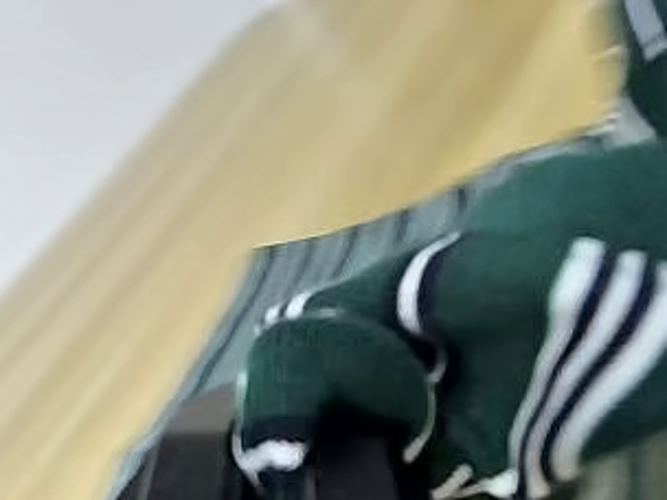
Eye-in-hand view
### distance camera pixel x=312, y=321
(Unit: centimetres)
7.1

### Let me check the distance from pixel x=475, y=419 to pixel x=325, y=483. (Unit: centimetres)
2.3

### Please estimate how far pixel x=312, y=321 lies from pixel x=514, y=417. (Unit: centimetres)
2.7

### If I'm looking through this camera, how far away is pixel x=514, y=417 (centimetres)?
7.9

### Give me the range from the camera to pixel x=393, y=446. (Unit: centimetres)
6.8

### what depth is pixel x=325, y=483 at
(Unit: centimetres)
6.3

